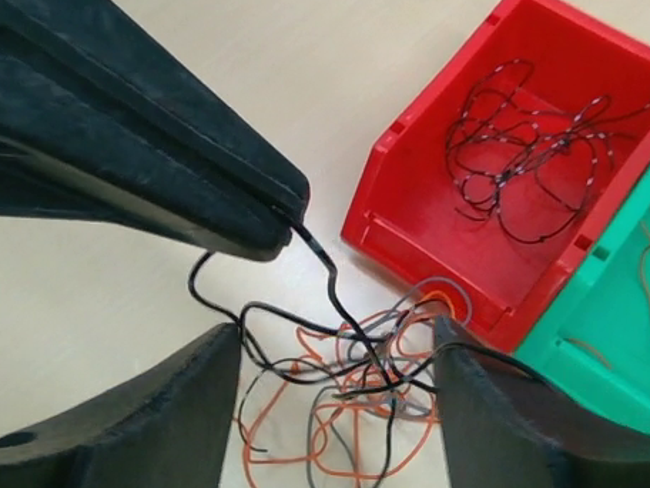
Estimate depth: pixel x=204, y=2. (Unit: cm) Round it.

46

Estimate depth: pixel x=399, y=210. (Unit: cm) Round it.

35

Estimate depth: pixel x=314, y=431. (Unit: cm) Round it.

33

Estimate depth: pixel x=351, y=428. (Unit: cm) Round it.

33

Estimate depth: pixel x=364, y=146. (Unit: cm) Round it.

39

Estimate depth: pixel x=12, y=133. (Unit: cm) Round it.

7

